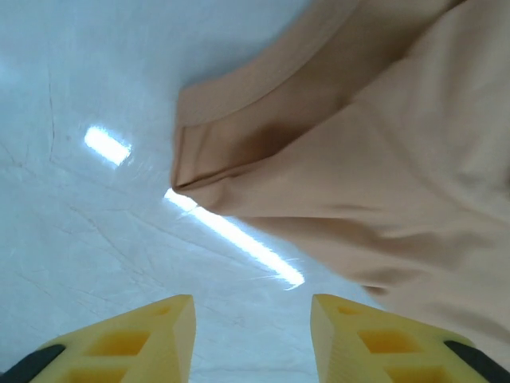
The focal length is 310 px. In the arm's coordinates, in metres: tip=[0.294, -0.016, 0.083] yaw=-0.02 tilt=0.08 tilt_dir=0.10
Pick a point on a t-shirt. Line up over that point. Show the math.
T-shirt: pixel (382, 159)
Going straight down, the gripper lands at: (242, 218)
Gap right in the picture ≈ 0.056 m
Gap up in the picture ≈ 0.030 m
Picture right, in the arm's axes = (cos(yaw), sin(yaw)) = (cos(-0.02), sin(-0.02)) = (1.000, -0.020)
Picture up, in the arm's axes = (-sin(yaw), cos(yaw)) = (0.020, 1.000)
Move = gap right × picture right + gap up × picture up = 0.056 × (1.000, -0.020) + 0.030 × (0.020, 1.000) = (0.057, 0.029) m
Target = tip + move = (0.294, -0.016) + (0.057, 0.029) = (0.351, 0.013) m
Distance to move = √(0.057² + 0.029²) = 0.064 m
Lined up before moving (within 0.02 m)? 0.064 ≥ 0.02, so no
